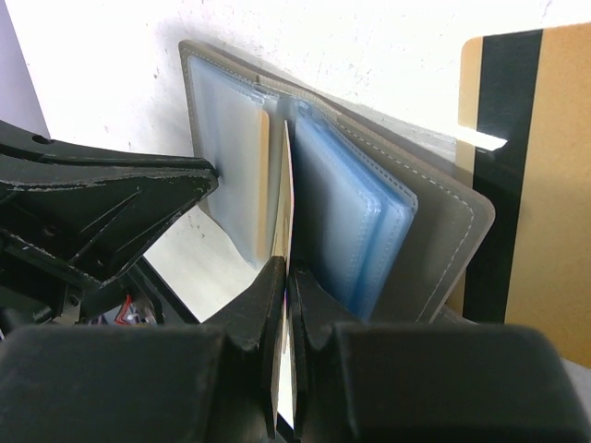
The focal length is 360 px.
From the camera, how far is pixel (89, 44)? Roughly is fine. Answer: 29 centimeters.
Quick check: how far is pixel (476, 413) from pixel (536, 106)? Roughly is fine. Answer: Close to 8 centimeters.
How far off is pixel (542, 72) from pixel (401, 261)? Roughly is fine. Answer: Best guess: 7 centimeters.
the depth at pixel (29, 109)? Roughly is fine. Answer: It's 56 centimeters away.
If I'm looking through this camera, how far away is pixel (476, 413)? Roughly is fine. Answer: Close to 3 centimeters.
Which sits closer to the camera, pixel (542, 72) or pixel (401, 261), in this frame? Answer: Pixel (542, 72) is closer to the camera.
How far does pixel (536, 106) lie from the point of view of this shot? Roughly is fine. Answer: 9 centimeters.
